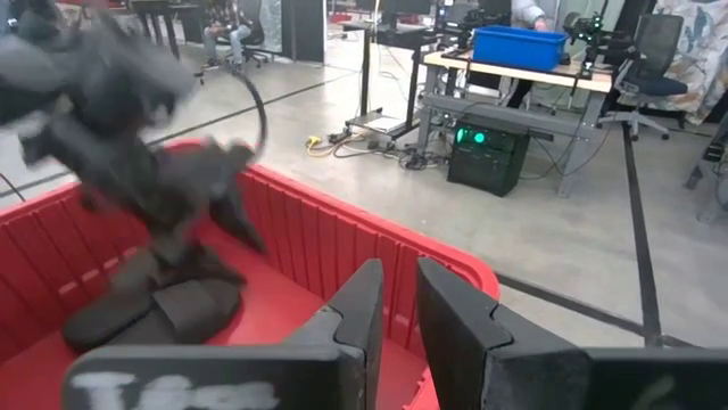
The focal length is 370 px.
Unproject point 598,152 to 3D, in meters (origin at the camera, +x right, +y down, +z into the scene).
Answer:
(2.371, -0.555, 3.732)

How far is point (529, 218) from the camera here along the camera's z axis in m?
2.61

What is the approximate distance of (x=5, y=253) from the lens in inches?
18.59

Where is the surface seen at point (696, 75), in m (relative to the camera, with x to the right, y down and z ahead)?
(4.103, -1.622, 4.545)

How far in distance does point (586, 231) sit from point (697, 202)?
1.28 m

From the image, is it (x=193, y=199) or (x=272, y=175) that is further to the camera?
(x=272, y=175)

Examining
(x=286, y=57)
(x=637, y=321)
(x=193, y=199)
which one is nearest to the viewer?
(x=193, y=199)

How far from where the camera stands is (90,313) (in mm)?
550

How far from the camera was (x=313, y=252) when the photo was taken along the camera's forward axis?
59.3 cm

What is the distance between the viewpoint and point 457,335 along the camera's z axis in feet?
0.23

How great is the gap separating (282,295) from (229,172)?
321 mm

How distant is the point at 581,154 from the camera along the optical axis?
276.0 centimetres

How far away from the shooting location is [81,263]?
0.56 m

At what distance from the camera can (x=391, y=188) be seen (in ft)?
9.40

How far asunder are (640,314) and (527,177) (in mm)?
1498

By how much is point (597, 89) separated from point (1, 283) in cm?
290.8

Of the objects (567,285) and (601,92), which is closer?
(567,285)

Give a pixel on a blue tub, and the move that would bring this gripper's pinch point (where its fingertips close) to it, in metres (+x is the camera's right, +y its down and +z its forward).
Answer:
(518, 46), offset (1.083, -1.171, 2.529)
